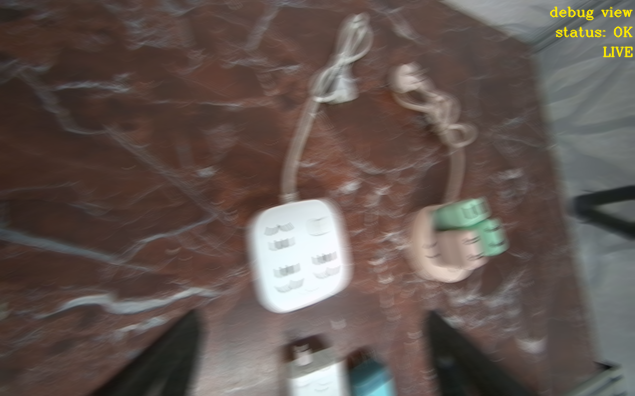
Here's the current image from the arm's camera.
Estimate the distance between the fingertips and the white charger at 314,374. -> around 16.1 centimeters
